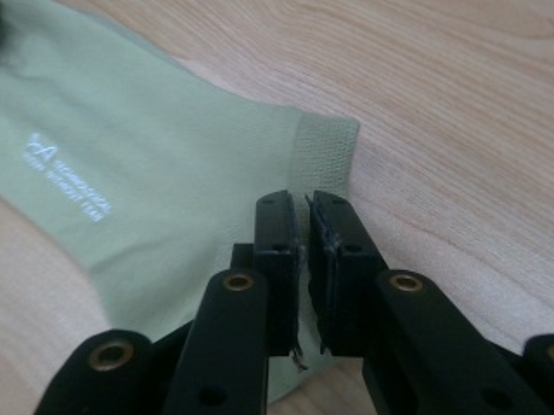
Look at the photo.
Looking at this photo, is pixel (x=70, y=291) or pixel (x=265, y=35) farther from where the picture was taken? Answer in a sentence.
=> Between pixel (x=70, y=291) and pixel (x=265, y=35), the object deeper in the scene is pixel (x=265, y=35).
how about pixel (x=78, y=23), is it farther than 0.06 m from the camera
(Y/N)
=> Y
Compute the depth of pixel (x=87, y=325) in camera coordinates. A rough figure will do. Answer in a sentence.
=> Pixel (x=87, y=325) sits 0.11 m from the camera.
